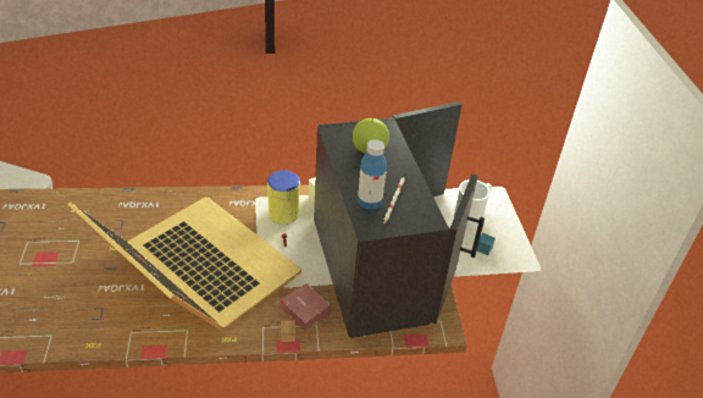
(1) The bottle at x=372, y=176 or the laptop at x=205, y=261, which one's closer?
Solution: The bottle
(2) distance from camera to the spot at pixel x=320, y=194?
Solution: 1.53 m
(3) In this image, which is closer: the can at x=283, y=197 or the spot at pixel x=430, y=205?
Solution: The spot at pixel x=430, y=205
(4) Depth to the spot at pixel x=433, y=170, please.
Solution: 1.67 m
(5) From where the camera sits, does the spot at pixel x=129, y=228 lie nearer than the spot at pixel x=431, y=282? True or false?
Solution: False
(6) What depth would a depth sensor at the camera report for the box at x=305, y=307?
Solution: 1.42 m
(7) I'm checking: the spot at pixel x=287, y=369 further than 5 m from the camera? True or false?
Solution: False
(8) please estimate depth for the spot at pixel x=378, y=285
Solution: 1.32 m
